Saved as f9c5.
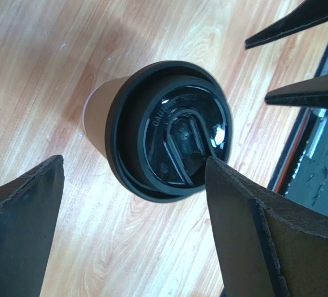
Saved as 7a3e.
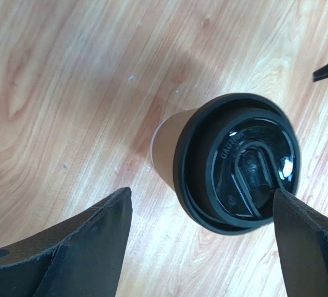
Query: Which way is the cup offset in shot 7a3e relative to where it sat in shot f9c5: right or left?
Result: Right
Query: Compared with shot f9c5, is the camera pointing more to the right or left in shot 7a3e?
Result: Left
